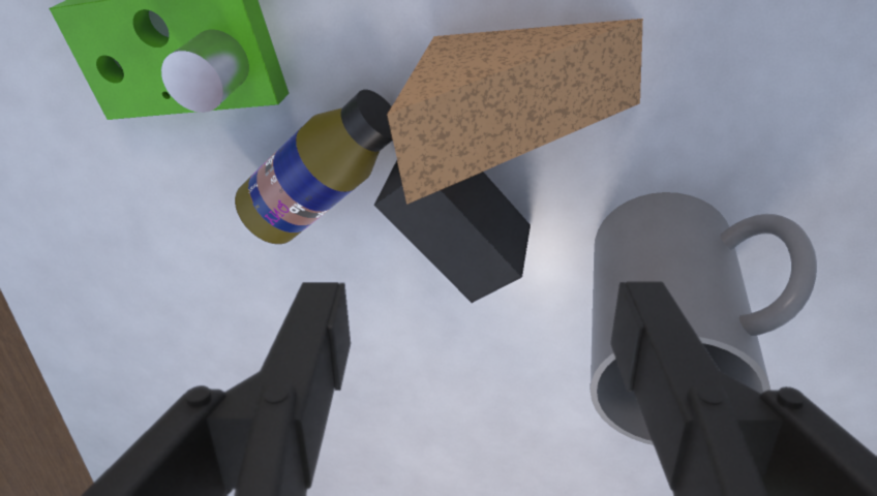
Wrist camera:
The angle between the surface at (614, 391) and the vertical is 0 deg.
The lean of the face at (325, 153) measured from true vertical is 61 deg.
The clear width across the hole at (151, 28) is 2 centimetres.
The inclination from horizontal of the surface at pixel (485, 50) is 90 deg.
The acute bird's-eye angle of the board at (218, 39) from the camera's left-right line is 10 deg.
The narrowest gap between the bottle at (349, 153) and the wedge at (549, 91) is 2 centimetres.
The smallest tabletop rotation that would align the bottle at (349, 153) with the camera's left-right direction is 44 deg.
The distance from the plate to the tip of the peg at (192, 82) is 3 centimetres.
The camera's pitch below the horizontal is 50 deg.
